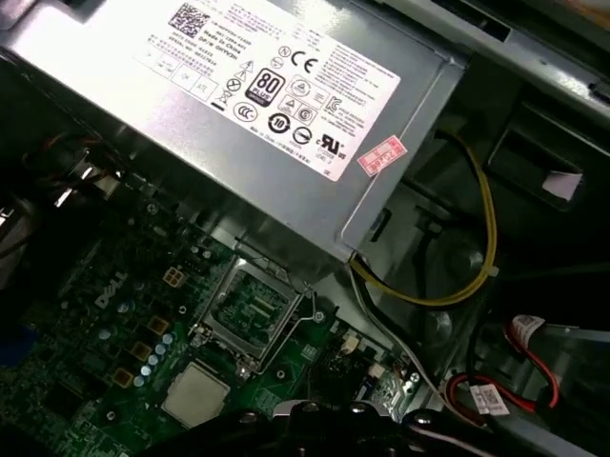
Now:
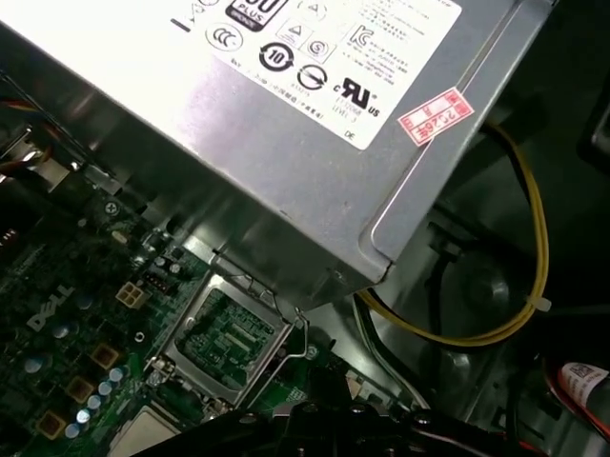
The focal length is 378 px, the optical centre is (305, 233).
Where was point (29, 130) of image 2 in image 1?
[87, 152]
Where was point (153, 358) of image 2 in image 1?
[195, 325]
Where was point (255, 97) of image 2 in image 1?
[266, 151]
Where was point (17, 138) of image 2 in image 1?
[79, 159]
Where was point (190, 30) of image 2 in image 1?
[224, 109]
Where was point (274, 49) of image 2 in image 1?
[277, 118]
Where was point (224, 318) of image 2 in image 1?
[248, 292]
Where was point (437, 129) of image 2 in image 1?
[383, 165]
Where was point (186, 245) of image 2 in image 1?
[213, 234]
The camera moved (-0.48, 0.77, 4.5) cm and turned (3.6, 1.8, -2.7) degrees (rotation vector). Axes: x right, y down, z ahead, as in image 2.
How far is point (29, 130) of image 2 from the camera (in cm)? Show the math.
Match in image 1: (87, 152)
Lens distortion: small
Corrected for the turn = (87, 152) rotated by (-3.6, -1.8, 2.7) degrees = (77, 165)
Parallax in x = 77 - 29 = 48 px
Pixels from centre = 77 - 305 = -228 px
Depth = (focal length × move right - pixels from centre × move ahead) / parallax = (378 × (-0.48) - (-228) × 4.5) / 48 = (-181.44 - (-1026)) / 48 = 844.56 / 48 = 17.6 cm
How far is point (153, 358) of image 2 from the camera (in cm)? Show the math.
Match in image 1: (195, 325)
Lens distortion: small
Corrected for the turn = (195, 325) rotated by (-3.6, -1.8, 2.7) degrees = (175, 346)
Parallax in x = 175 - 153 = 22 px
Pixels from centre = 175 - 305 = -130 px
Depth = (focal length × move right - pixels from centre × move ahead) / parallax = (378 × (-0.48) - (-130) × 4.5) / 22 = (-181.44 - (-585)) / 22 = 403.56 / 22 = 18.3 cm
